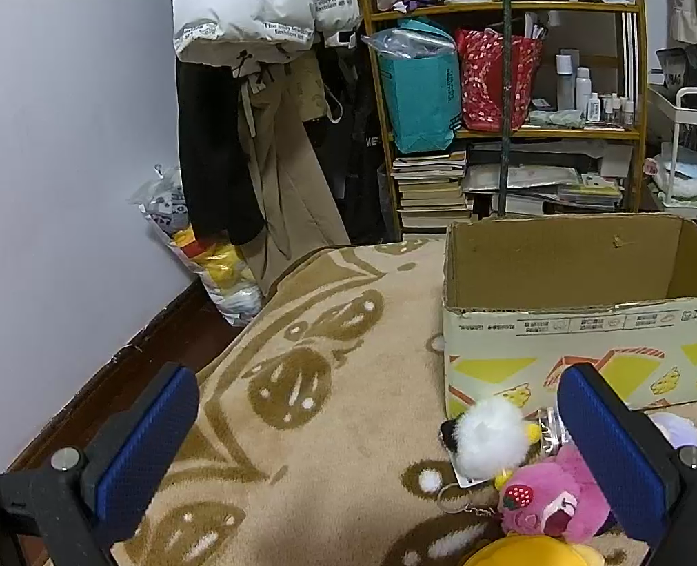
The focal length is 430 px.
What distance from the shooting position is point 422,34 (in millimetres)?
864

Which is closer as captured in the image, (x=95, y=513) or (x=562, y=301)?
(x=95, y=513)

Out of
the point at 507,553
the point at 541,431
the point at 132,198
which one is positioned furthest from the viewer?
the point at 132,198

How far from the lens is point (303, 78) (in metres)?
1.00

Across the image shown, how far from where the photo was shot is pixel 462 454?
260 millimetres

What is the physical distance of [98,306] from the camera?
996mm

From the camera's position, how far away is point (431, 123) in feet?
3.16

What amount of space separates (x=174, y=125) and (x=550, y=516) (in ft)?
4.07

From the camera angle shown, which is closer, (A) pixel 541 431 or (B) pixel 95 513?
(B) pixel 95 513

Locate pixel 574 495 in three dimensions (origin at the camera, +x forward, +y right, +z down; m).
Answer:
(0.202, 0.129, 0.129)

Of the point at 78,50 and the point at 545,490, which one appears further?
the point at 78,50

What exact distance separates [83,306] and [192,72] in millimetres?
648

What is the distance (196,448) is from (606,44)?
1329 mm

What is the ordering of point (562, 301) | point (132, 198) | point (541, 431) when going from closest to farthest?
point (541, 431), point (562, 301), point (132, 198)

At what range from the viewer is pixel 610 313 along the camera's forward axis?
235 mm

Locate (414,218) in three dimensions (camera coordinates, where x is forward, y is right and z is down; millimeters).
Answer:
(1156, 182, -176)

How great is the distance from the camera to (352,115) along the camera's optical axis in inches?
45.13

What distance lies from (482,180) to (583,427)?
105.7 centimetres

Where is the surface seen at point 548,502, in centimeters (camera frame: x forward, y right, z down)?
(20.4, 11.2, 13.1)

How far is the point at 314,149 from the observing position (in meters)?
1.05

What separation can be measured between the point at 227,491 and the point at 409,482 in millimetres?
155

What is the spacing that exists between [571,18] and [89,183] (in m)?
1.40

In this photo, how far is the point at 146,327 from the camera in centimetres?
116.1
